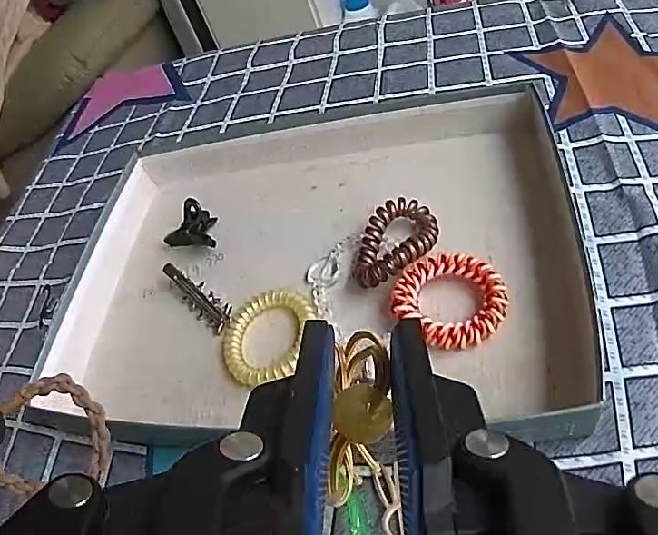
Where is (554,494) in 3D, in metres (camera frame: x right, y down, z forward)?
(0.030, 0.032, 0.067)

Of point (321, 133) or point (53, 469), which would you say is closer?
point (53, 469)

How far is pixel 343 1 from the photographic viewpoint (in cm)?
122.7

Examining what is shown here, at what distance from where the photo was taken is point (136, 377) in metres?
0.310

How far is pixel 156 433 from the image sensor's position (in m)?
0.255

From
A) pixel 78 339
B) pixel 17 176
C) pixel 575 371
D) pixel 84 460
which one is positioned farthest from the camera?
pixel 17 176

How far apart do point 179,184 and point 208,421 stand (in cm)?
20.0

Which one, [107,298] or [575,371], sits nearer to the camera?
[575,371]

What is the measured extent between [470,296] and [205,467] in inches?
8.57

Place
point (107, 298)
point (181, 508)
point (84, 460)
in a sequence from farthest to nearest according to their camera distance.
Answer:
1. point (107, 298)
2. point (84, 460)
3. point (181, 508)

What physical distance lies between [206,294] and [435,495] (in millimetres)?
273

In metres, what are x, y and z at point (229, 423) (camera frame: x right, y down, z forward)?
(-0.050, 0.080, 0.273)

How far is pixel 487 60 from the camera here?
397mm

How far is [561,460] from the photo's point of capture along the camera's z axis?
213 mm

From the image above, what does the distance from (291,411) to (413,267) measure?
0.641 ft

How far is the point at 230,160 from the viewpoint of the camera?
38.9 cm

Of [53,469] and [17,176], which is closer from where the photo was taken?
[53,469]

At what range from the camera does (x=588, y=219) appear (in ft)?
0.925

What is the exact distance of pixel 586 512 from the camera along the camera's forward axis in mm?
67

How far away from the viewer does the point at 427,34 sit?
443 mm

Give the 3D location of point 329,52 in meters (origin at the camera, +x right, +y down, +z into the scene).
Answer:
(0.000, -0.190, 0.471)

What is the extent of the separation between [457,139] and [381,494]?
0.745 feet

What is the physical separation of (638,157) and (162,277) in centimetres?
30.8
